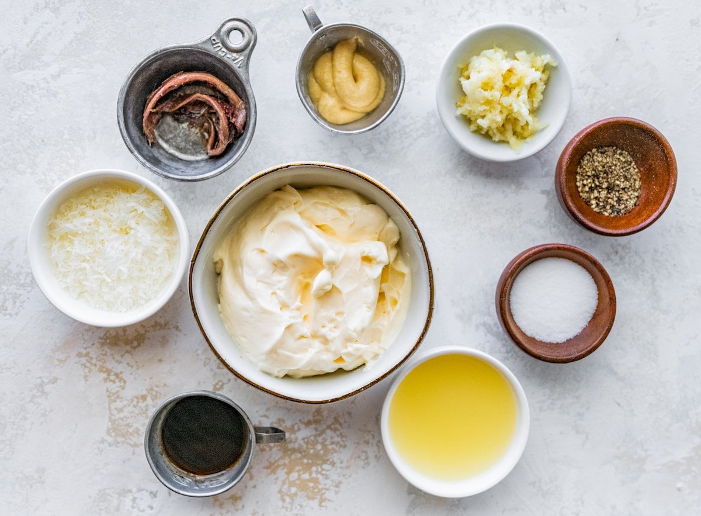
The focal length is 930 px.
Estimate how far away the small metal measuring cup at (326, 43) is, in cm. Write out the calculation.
Edge pixels: (350, 23), (350, 134)
Physical span ≈ 5.8 cm
Apparent span = 134 − 23 = 111 px
Depth = focal length × physical span ÷ apparent span = 930 × 5.8 ÷ 111 = 48.6 cm
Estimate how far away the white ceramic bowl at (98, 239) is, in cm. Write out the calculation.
Edge pixels: (28, 248), (189, 248)
Physical span ≈ 8.2 cm
Apparent span = 189 − 28 = 161 px
Depth = focal length × physical span ÷ apparent span = 930 × 8.2 ÷ 161 = 47.4 cm
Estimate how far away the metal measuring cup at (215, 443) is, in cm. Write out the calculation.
Edge pixels: (144, 438), (285, 438)
Physical span ≈ 7.4 cm
Apparent span = 285 − 144 = 141 px
Depth = focal length × physical span ÷ apparent span = 930 × 7.4 ÷ 141 = 48.8 cm
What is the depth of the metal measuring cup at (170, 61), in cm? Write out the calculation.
Edge pixels: (223, 21), (223, 172)
Physical span ≈ 7.8 cm
Apparent span = 172 − 21 = 151 px
Depth = focal length × physical span ÷ apparent span = 930 × 7.8 ÷ 151 = 48.0 cm
